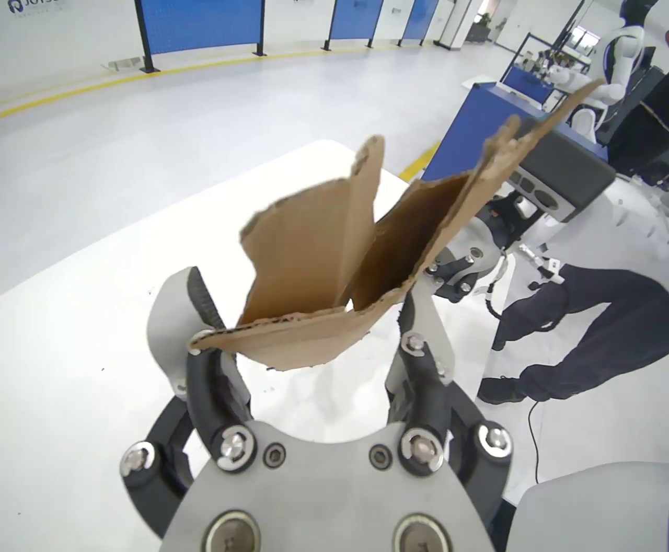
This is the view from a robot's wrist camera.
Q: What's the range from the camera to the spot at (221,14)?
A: 225.8 cm
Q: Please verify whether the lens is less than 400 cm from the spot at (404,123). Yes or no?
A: yes
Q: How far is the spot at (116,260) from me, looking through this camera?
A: 36.2 cm
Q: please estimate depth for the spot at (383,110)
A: 266.5 cm
